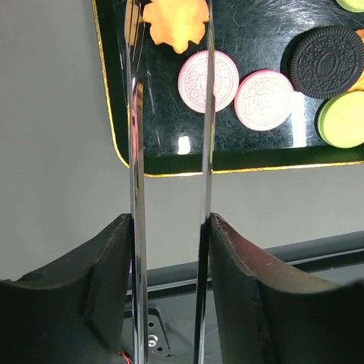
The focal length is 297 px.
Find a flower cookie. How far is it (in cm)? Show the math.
Location: (175, 22)
Opposite edges: (150, 26), (204, 26)
Size in pixels = 204 − 150 = 54 px
Actual size ≈ 3.7 cm
Distance = focal length × actual size ÷ size in pixels = 297 × 3.7 ÷ 54 = 20.4 cm
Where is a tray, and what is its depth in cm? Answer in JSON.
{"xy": [262, 147], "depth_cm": 24.6}
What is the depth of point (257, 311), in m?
0.059
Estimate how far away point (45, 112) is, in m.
0.237
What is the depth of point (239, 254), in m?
0.091
